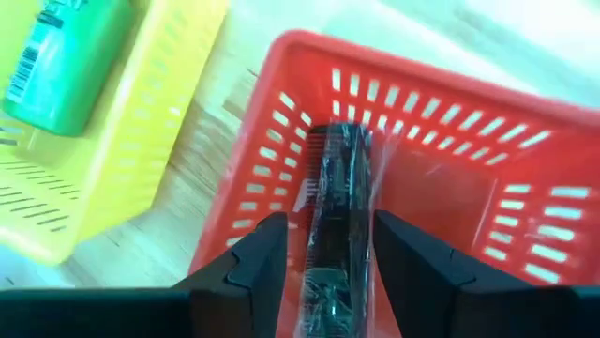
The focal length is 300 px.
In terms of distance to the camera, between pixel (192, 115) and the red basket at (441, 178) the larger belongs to pixel (192, 115).
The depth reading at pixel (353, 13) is 0.156 m.
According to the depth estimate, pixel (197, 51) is 0.146 m from the camera.
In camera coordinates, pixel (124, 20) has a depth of 0.162 m.
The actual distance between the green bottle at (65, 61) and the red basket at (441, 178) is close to 0.191 m.
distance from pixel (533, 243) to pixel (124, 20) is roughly 0.221 m
